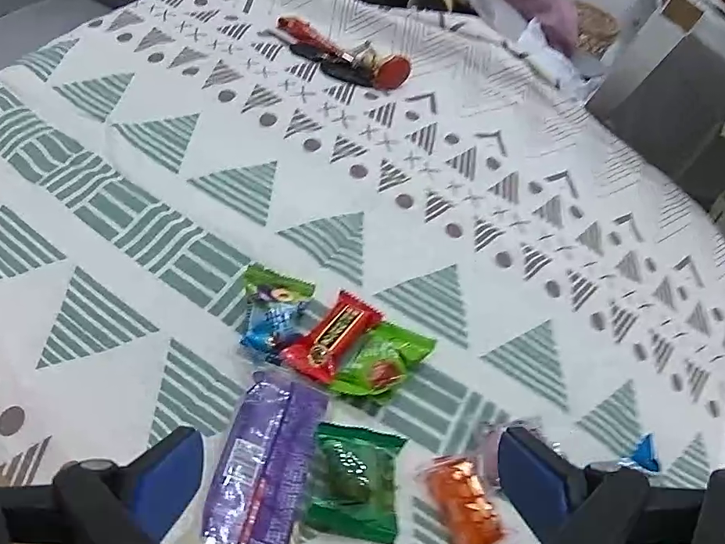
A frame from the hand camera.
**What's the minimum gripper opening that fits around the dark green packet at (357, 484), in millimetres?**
42 millimetres

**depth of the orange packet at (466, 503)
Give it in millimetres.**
296 millimetres

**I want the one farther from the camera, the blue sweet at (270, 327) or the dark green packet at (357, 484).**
the blue sweet

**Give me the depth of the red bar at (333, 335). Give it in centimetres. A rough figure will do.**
35 centimetres

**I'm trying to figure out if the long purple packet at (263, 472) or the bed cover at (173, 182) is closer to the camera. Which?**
the long purple packet

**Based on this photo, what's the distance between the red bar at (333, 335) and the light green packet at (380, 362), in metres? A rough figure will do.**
0.03 metres

